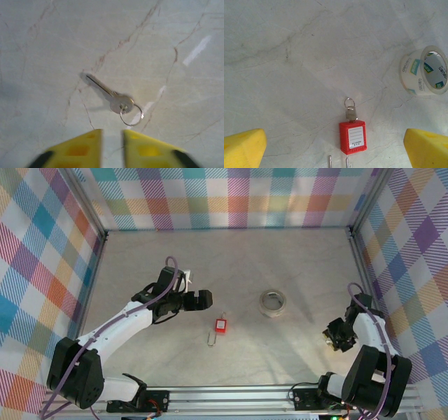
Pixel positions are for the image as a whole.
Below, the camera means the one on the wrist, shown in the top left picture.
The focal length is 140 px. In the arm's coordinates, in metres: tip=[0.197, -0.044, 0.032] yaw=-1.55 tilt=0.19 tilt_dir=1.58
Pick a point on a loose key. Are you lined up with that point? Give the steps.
Loose key: pixel (117, 99)
Going straight down, the gripper lands at: (117, 113)
Error right in the picture ≈ 0.000 m
Error up in the picture ≈ 0.013 m
Picture right, in the arm's axes = (cos(yaw), sin(yaw)) = (cos(-1.55), sin(-1.55)) = (0.021, -1.000)
Picture up, in the arm's axes = (-sin(yaw), cos(yaw)) = (1.000, 0.021)
Move = error right × picture right + error up × picture up = 0.000 × (0.021, -1.000) + 0.013 × (1.000, 0.021) = (0.013, 0.000) m
New position = tip + move = (0.197, -0.044) + (0.013, 0.000) = (0.210, -0.044) m
Length of the move = √(0.013² + 0.000²) = 0.013 m
Lined up (within 0.02 m)? 0.013 < 0.02, so yes
